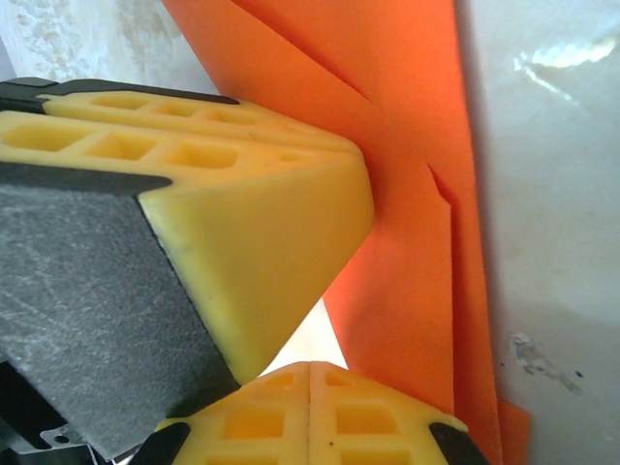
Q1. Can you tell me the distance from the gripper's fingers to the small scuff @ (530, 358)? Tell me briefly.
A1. Approximately 4.9 cm.

